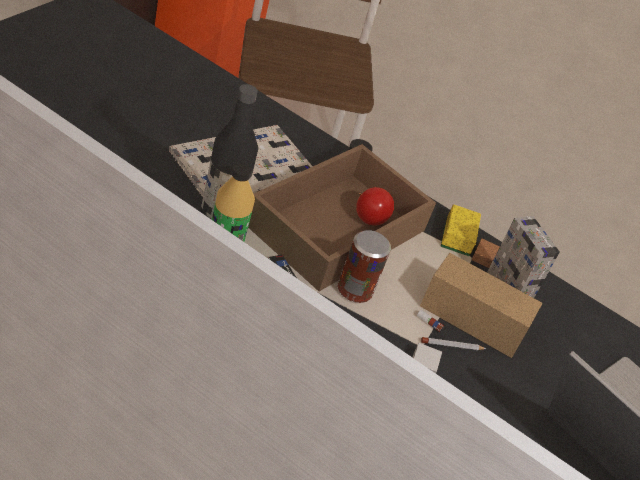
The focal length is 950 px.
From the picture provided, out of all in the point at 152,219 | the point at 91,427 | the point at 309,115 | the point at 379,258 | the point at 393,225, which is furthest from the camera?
the point at 309,115

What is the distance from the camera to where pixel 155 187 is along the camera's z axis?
112.2cm

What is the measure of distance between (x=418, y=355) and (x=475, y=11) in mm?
3415

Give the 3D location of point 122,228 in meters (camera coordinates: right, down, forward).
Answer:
(-0.246, -0.014, 1.178)

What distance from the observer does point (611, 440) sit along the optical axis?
145.8cm

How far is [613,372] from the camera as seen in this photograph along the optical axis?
167.9 centimetres

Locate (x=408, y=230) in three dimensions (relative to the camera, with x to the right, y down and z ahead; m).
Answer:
(0.168, -0.018, 1.795)

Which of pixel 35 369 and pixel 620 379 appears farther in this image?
pixel 620 379

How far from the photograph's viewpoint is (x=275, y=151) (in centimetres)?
191.2

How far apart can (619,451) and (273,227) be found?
68.7 centimetres

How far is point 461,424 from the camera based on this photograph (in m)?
0.996

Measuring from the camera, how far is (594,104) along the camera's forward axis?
428.1 cm

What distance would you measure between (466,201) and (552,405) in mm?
2033

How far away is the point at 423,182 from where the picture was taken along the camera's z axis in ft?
11.685

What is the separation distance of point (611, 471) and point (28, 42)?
4.686ft

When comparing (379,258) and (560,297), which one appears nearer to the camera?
(379,258)

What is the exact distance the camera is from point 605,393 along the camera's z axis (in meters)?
1.387
